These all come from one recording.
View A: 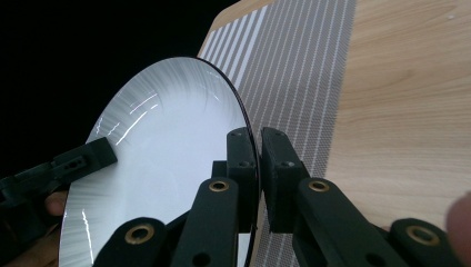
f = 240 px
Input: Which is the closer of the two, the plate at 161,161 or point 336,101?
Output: plate at 161,161
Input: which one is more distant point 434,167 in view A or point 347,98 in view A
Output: point 347,98 in view A
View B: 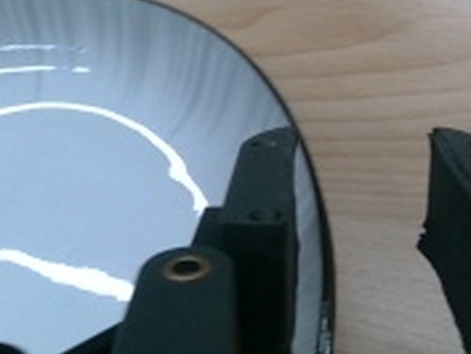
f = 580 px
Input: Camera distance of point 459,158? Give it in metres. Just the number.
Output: 0.087
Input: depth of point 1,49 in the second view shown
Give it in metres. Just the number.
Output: 0.176
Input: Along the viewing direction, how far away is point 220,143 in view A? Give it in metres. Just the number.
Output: 0.152
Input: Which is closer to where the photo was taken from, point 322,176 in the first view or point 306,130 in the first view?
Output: point 322,176 in the first view
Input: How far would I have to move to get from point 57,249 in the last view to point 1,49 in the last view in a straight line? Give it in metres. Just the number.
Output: 0.062
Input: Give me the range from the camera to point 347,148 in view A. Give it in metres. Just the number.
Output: 0.206
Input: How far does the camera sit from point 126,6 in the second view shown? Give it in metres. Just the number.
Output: 0.160
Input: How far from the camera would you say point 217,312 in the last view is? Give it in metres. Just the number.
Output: 0.062
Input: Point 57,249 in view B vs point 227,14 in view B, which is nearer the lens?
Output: point 57,249 in view B
